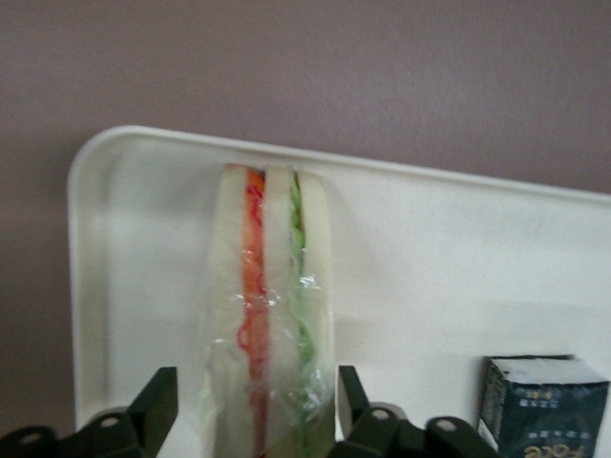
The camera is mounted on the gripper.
> the depth at pixel (x=234, y=47)? A rough figure will do.
Around 17 cm
> For pixel (x=398, y=260) and the sandwich near (x=272, y=315), whose distance to the camera is larger?
Pixel (x=398, y=260)
> Need the farther of pixel (x=443, y=413) and pixel (x=337, y=389) from the camera.
Pixel (x=443, y=413)
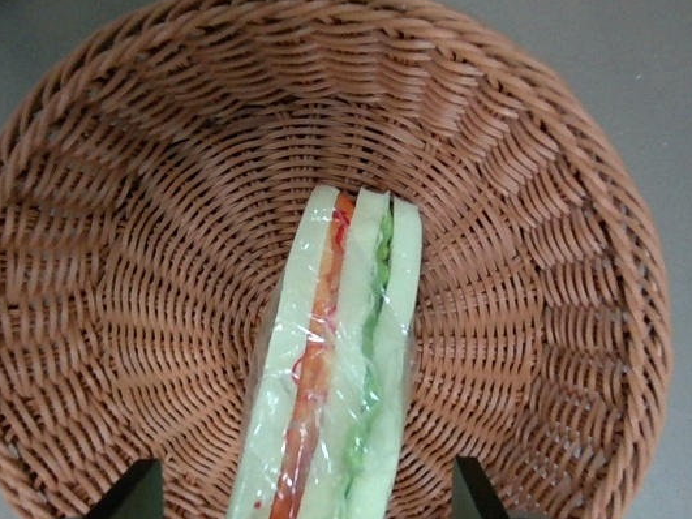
> the depth at the wrapped triangular sandwich near (x=335, y=403)? A rough figure will do.
Around 19 cm
> For pixel (x=450, y=174) and pixel (x=361, y=24), whose distance to the camera is larger?
Pixel (x=450, y=174)
> Need the farther of pixel (x=613, y=506) and pixel (x=95, y=17) from the camera.
Pixel (x=95, y=17)
